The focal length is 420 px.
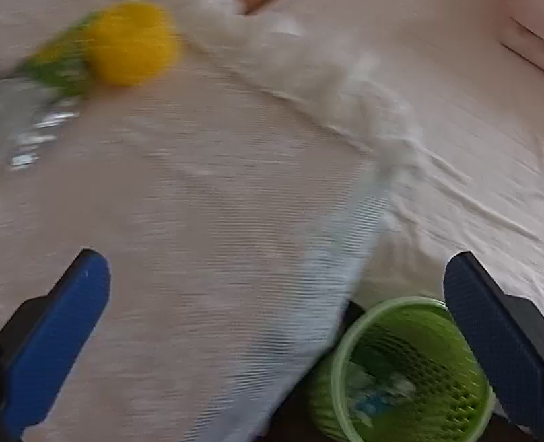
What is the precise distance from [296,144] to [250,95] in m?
0.062

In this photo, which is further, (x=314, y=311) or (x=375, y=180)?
(x=375, y=180)

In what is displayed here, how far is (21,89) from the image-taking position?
0.842 ft

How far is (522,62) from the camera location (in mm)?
1034

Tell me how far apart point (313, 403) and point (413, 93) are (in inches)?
26.32

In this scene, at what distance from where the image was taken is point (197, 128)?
0.321m

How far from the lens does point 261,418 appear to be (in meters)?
0.288

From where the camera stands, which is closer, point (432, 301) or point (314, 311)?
point (314, 311)

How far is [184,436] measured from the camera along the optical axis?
0.222 metres

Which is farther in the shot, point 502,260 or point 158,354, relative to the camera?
point 502,260

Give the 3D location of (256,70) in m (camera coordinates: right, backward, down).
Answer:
(-0.014, -0.354, -0.133)

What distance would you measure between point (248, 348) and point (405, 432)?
1.941 ft

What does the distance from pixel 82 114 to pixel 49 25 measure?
133 mm

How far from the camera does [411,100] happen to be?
2.762 feet

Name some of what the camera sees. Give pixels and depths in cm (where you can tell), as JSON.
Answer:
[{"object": "yellow ball", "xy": [132, 42], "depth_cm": 28.5}, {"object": "lace table", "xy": [163, 220]}]

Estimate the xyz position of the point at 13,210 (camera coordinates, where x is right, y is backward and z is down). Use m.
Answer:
(-0.186, -0.260, 0.000)

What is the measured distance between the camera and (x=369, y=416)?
72.7 centimetres

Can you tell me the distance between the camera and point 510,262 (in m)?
0.694
